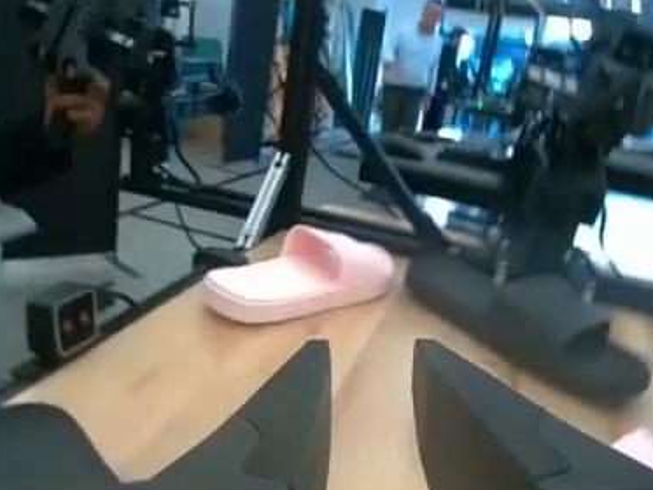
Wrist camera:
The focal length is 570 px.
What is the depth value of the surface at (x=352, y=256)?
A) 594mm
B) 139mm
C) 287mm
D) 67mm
A)
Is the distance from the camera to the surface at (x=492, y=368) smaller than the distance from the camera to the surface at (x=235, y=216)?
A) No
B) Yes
B)
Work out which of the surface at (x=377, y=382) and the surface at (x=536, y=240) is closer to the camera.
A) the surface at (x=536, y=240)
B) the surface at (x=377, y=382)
B)
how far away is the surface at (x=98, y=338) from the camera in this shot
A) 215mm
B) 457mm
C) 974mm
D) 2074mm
B)
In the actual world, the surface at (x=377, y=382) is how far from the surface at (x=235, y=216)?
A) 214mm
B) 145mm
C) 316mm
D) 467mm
D)
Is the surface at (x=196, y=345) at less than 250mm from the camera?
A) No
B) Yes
A)
